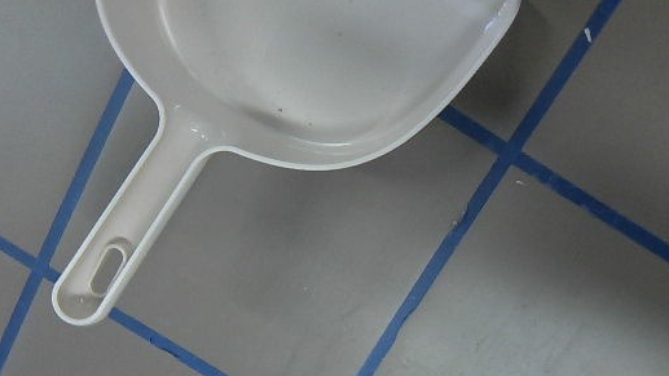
Q1. open gripper how much for the dustpan handle at (119, 242) (m)? Number only.
A1. 0.030

Q2. Estimate the physical length of the dustpan handle at (119, 242) from the picture. Give it in m. Number only.
A2. 0.128

